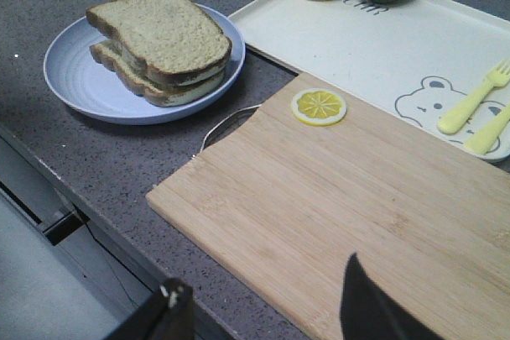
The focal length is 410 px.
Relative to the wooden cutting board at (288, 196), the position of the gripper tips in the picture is lower.
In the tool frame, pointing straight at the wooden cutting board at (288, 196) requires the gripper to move down.
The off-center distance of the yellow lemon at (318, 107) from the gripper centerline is 2.3 inches to the right.
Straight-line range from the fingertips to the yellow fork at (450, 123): 15.4 inches.
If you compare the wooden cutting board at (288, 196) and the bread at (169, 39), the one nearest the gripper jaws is the wooden cutting board.
